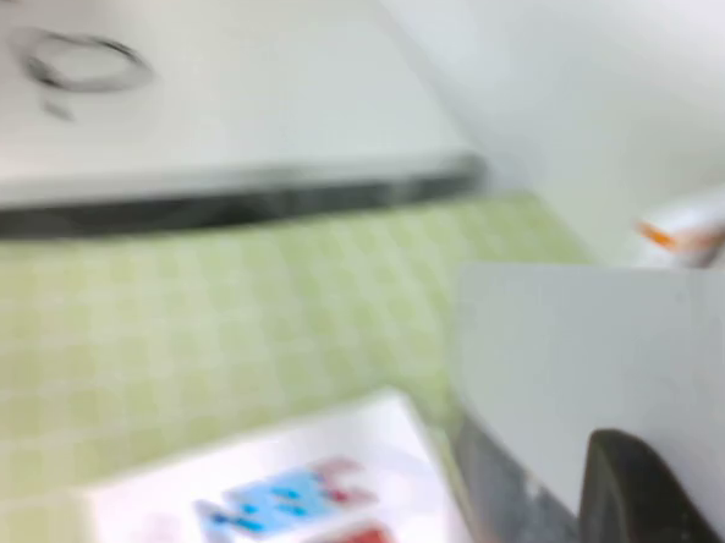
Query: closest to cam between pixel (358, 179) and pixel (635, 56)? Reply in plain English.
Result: Between pixel (358, 179) and pixel (635, 56), the lens is nearest to pixel (635, 56).
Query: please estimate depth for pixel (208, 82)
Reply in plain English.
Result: In this image, the depth of pixel (208, 82) is roughly 84.9 cm.
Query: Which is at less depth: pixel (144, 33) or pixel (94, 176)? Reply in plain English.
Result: In the comparison between pixel (144, 33) and pixel (94, 176), the closer to the camera is pixel (94, 176).
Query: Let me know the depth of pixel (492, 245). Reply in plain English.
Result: Seen from the camera, pixel (492, 245) lies at a depth of 75.5 cm.
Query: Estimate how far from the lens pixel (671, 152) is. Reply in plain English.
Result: The camera is separated from pixel (671, 152) by 68.4 cm.
